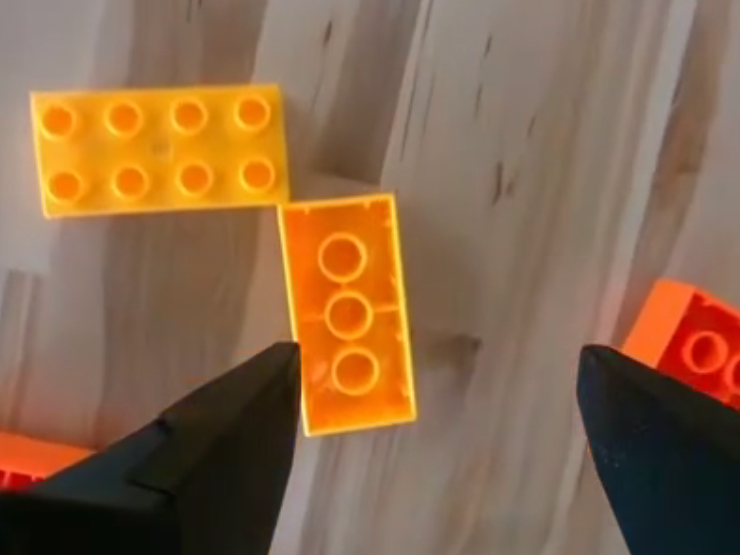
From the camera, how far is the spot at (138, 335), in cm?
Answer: 18.6
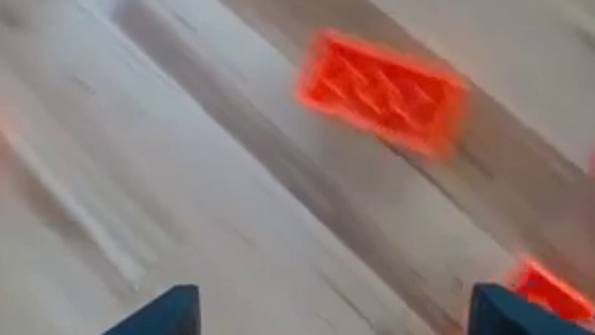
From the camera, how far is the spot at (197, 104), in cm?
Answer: 32.3
